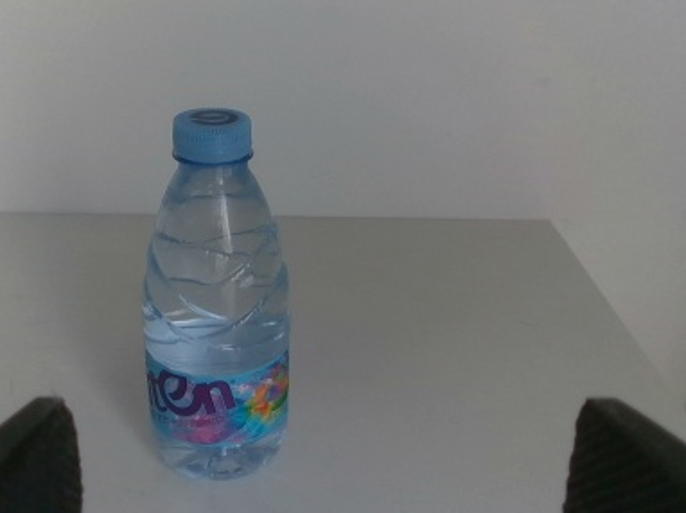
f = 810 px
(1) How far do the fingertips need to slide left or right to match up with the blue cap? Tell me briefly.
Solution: For the blue cap: 3.7 centimetres to the left.
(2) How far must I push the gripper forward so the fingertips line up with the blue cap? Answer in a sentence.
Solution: I'd say 21.4 centimetres.
